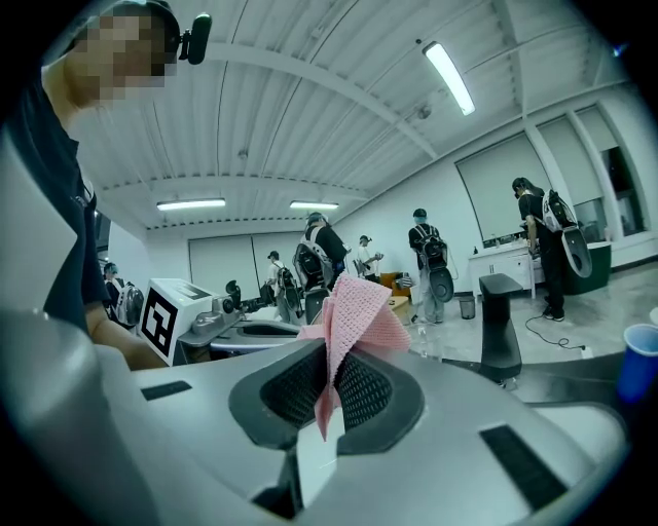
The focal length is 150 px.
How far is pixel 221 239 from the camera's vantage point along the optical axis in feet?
11.48

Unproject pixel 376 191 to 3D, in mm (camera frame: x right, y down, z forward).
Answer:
(1182, -1743, 3626)

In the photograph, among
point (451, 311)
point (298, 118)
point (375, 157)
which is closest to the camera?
point (298, 118)

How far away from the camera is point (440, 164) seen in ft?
8.10

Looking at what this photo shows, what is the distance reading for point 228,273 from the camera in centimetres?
354.0

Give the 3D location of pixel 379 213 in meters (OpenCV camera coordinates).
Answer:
(1.300, -1.236, 3.829)

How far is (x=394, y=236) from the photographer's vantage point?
11.798 feet

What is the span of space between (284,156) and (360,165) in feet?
4.78

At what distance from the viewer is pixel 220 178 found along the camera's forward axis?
6.778 feet

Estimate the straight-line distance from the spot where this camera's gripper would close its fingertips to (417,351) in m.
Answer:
0.23

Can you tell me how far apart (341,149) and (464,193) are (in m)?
2.42

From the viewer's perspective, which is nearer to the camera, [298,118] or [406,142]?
[298,118]

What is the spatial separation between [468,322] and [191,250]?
18.184 ft

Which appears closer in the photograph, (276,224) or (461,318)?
(461,318)

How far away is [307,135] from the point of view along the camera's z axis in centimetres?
178.0

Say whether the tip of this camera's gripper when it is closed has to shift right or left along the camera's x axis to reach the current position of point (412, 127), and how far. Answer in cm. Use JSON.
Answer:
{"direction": "right", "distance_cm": 129.1}

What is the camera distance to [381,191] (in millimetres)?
3513

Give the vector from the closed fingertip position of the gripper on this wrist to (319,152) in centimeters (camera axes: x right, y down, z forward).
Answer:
(-16.4, -178.3, 207.1)

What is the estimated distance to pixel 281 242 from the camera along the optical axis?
14.398 ft

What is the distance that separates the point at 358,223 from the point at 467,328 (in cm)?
365.6

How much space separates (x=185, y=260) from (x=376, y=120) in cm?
471.9

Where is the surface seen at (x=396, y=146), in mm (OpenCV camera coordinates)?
(1171, -2018, 2242)

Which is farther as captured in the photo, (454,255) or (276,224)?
(276,224)

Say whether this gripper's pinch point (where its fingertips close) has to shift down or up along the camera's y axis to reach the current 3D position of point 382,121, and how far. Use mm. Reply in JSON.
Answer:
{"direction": "up", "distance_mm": 2028}

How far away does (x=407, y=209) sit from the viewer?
3.23m

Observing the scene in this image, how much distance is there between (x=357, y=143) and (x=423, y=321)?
292.7 cm

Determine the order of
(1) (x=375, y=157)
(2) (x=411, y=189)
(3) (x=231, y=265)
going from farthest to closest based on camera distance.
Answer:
(3) (x=231, y=265), (2) (x=411, y=189), (1) (x=375, y=157)
